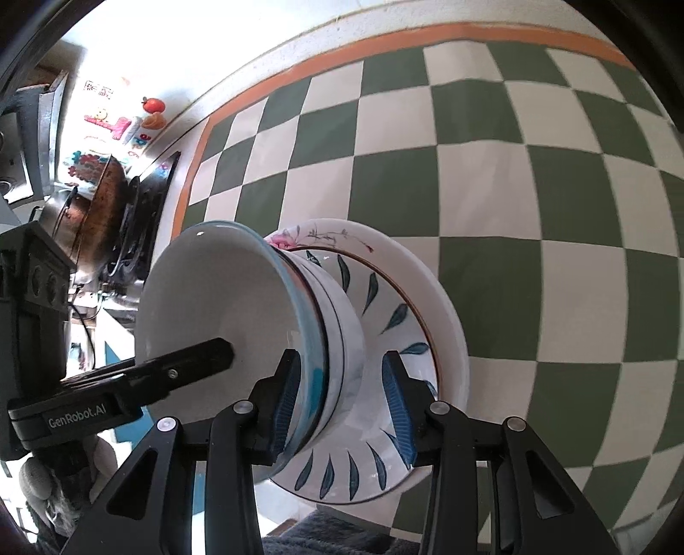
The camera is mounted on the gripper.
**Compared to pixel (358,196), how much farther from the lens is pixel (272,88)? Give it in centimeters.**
9.1cm

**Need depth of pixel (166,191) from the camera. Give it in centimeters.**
41.9cm

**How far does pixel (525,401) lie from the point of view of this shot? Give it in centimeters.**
12.8cm

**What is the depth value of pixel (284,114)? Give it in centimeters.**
27.0cm

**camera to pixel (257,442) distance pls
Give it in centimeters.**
6.5cm

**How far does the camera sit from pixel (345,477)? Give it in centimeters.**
14.7cm

